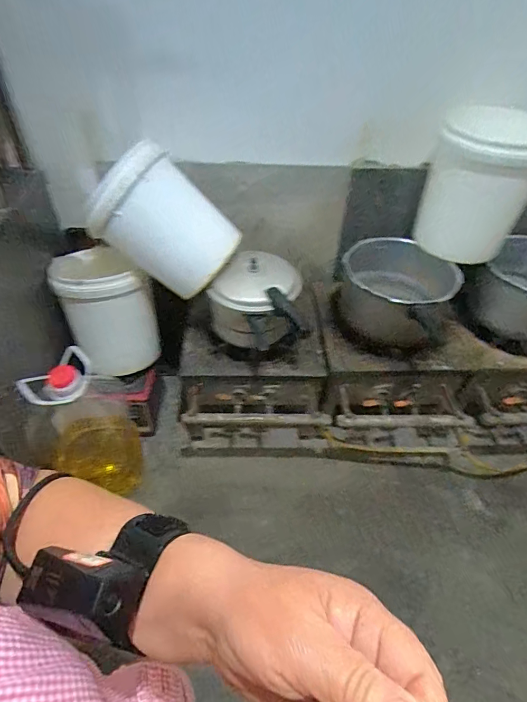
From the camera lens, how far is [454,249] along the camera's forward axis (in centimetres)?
143.8

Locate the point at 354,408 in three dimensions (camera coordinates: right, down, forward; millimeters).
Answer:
(293, 186, 1327)

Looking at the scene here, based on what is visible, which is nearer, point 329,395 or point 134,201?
point 134,201

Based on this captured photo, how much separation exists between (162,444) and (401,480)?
0.873 meters

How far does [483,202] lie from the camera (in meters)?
1.304

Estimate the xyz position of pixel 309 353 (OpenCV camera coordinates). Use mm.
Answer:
(146, 9, 1301)

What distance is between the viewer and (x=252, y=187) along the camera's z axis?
1401 mm

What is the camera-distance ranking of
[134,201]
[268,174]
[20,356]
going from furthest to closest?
[268,174], [20,356], [134,201]

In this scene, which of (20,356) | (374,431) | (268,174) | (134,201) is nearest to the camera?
(134,201)

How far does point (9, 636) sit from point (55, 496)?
9.5cm

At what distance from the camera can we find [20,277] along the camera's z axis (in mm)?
1182

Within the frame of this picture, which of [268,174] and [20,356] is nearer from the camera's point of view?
[20,356]

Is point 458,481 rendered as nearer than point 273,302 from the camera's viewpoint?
No

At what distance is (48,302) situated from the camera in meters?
1.245

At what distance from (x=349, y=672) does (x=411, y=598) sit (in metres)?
1.275

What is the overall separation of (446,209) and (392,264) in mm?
255

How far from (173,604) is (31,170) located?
4.343 feet

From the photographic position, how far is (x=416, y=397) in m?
1.333

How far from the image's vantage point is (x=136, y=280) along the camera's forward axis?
126.0 cm

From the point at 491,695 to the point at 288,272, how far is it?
1260 millimetres

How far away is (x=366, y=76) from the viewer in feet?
3.803

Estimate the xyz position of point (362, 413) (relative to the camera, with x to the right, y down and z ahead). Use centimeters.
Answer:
(31.7, 19.9, 132.1)

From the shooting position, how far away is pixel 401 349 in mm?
1249
